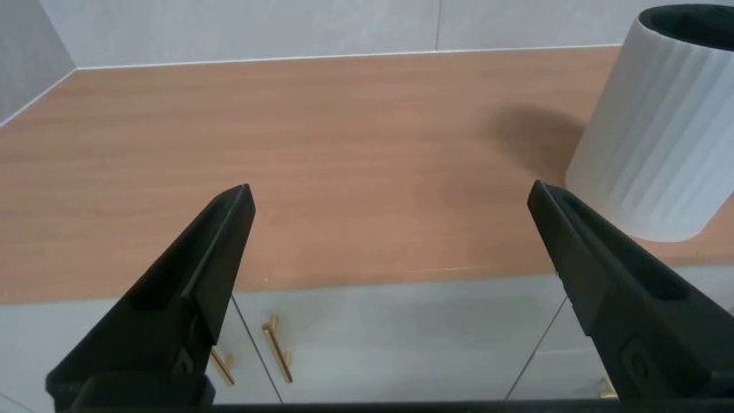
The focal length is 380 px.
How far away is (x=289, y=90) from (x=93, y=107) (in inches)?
13.78

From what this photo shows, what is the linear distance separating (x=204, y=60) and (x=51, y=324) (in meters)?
0.598

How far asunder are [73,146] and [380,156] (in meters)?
0.466

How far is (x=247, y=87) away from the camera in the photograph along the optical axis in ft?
2.278

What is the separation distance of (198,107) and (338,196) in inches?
14.10

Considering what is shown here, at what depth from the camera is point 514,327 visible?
0.480 metres

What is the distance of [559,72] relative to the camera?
72.2 cm

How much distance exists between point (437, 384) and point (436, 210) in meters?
0.361

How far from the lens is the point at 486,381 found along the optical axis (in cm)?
63.0

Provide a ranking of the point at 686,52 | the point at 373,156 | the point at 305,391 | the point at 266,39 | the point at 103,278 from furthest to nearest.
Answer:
the point at 266,39
the point at 305,391
the point at 373,156
the point at 103,278
the point at 686,52

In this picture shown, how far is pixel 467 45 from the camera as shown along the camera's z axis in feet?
2.620

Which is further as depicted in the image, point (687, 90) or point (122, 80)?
point (122, 80)

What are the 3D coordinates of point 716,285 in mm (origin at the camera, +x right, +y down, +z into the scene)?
(413, 85, 427)

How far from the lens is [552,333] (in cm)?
49.9

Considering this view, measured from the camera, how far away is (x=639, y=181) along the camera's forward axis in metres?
0.354

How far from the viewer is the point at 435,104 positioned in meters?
0.625

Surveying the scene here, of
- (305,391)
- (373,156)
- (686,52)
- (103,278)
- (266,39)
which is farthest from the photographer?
(266,39)

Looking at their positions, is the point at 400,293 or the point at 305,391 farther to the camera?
the point at 305,391

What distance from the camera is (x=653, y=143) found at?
33.1 centimetres

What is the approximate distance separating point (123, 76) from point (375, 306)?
72.5 cm

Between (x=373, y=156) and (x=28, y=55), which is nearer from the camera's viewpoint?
(x=373, y=156)

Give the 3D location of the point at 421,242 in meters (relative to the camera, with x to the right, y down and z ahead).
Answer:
(0.059, 0.032, 0.393)

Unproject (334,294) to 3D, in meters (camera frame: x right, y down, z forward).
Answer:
(-0.034, 0.087, 0.397)
